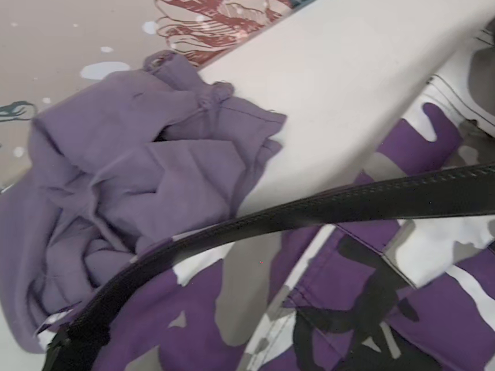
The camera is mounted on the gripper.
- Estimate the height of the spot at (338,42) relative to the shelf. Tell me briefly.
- It's 0.0 inches up.
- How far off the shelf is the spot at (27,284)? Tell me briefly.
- Its height is 2.2 inches.
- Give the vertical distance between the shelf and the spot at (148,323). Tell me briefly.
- It's 3.0 inches up.
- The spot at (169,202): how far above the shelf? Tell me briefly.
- It's 3.5 inches up.
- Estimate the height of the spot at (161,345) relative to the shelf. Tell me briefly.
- It's 2.9 inches up.
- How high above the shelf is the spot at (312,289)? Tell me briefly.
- Its height is 2.3 inches.
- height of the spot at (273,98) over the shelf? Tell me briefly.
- It's 0.0 inches up.
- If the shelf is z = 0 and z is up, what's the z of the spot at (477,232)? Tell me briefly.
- Its height is 1.0 inches.
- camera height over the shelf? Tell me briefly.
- The camera is at 12.7 inches.
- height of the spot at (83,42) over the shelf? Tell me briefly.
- It's 3.5 inches up.
